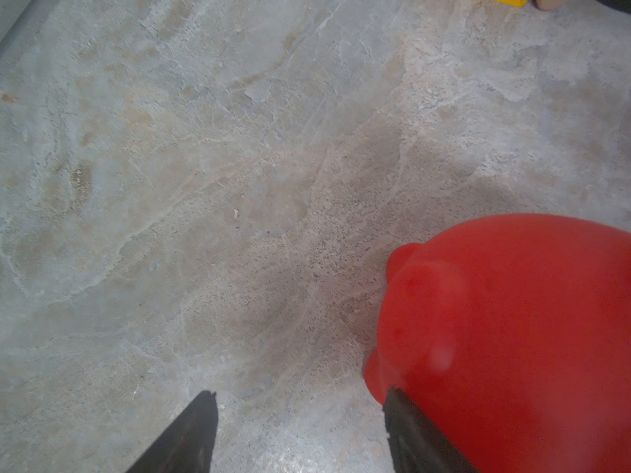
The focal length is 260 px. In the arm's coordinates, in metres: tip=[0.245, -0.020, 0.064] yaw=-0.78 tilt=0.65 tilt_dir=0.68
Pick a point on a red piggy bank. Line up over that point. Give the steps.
Red piggy bank: pixel (536, 319)
Spot straight below the gripper: (295, 363)
Offset right in the image ≈ 0.067 m
Offset up in the image ≈ 0.027 m
Image right, in the arm's axes = (cos(yaw), sin(yaw)) = (cos(-0.78), sin(-0.78)) = (0.711, -0.703)
Image up, in the arm's axes = (-sin(yaw), cos(yaw)) = (0.703, 0.711)
Move = offset right × image right + offset up × image up = 0.067 × (0.711, -0.703) + 0.027 × (0.703, 0.711) = (0.067, -0.028) m
New position = tip + move = (0.245, -0.020) + (0.067, -0.028) = (0.312, -0.048) m
Length of the move = √(0.067² + (-0.028)²) = 0.073 m
Lined up to begin with (within 0.02 m)? 0.073 ≥ 0.02, so no
